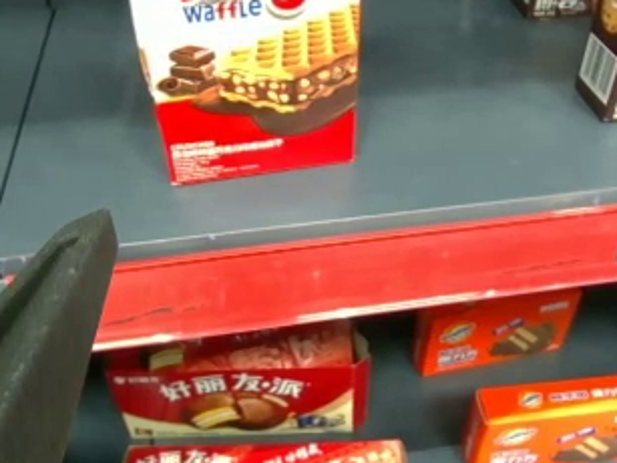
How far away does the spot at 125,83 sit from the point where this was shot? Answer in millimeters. ~408 millimeters.
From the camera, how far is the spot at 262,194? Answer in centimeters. ~32 centimeters.
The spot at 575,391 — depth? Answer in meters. ~0.58 meters.
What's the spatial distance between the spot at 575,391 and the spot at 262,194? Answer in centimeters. ~40 centimeters.
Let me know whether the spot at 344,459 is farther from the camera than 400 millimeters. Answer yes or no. Yes.
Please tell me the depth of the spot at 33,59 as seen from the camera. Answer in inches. ~17 inches.
